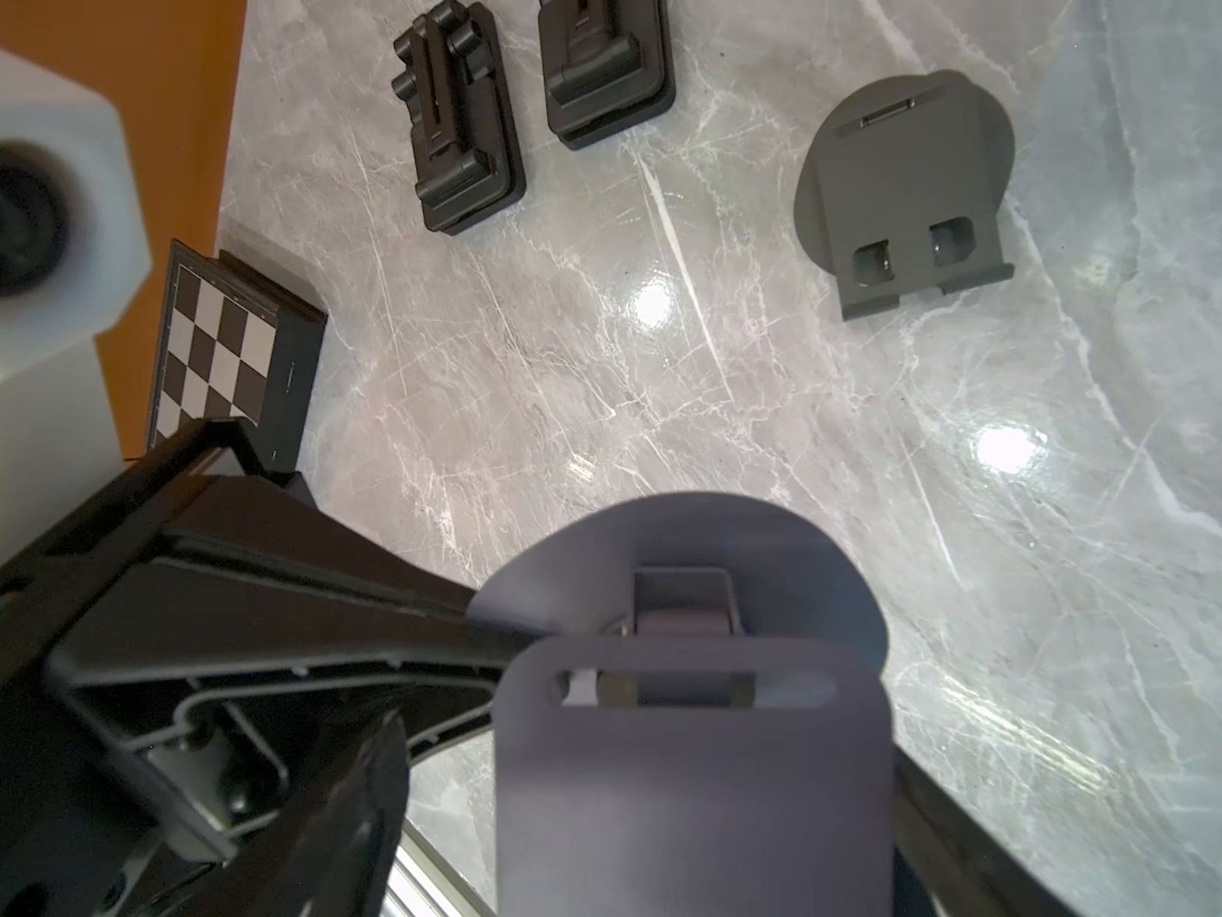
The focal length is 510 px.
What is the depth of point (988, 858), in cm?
6.2
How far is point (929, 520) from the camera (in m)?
0.23
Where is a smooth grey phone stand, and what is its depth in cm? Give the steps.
Pixel: (905, 173)
Endpoints: (878, 81), (931, 286)
Size in the image = √((931 − 878)² + (286 − 81)²) = 212 px
Actual size ≈ 8.9 cm
Distance from the camera = focal length × actual size ÷ size in the image = 510 × 8.9 ÷ 212 = 21.4 cm
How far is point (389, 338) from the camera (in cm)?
38.0
